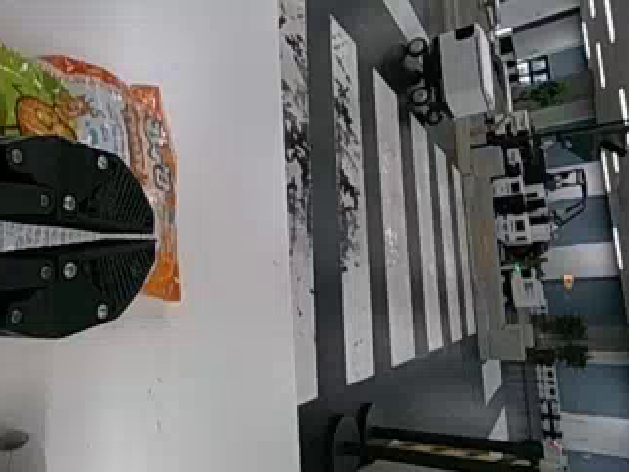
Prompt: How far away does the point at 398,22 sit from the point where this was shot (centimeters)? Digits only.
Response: 415

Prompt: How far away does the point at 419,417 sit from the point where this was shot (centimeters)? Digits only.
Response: 341

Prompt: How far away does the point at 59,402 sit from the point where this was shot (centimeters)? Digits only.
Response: 28

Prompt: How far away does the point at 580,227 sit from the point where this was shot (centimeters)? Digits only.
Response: 1274

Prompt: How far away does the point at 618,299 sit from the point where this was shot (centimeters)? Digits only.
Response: 1200

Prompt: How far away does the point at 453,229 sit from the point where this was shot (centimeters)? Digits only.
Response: 537

